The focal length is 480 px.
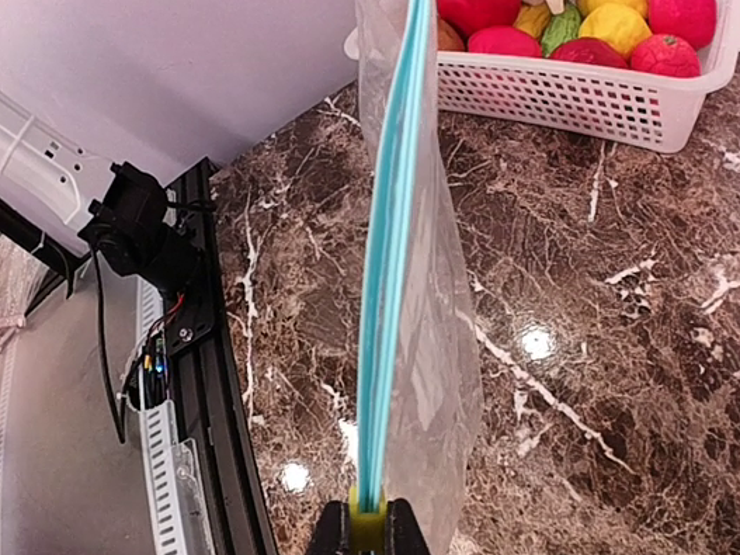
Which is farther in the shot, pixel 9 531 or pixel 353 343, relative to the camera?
pixel 9 531

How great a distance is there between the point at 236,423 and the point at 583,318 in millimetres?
292

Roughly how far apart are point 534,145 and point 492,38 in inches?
4.00

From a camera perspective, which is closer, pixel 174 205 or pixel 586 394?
pixel 586 394

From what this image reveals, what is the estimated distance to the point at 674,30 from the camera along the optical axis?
1.082 ft

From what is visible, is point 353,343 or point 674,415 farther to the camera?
point 353,343

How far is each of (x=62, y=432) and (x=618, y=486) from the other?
58.5 centimetres

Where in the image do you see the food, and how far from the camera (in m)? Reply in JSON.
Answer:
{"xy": [590, 25], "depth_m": 0.355}

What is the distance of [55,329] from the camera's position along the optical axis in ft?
2.022

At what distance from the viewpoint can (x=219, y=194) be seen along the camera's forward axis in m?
0.583

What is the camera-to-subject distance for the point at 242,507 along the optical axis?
0.341 m

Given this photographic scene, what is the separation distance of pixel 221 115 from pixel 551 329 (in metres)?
0.511

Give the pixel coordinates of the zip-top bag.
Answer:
(424, 361)

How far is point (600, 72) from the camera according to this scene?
0.877ft

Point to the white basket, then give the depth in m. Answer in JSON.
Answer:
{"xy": [604, 99], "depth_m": 0.303}

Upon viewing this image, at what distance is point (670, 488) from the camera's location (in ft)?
0.737

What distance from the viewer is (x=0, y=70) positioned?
44.5cm

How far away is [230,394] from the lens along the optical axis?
410 mm

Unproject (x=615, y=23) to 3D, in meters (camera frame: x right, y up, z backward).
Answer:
(0.210, 0.216, -0.334)

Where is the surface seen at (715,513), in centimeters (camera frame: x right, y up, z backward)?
(19.8, -13.5, -20.3)
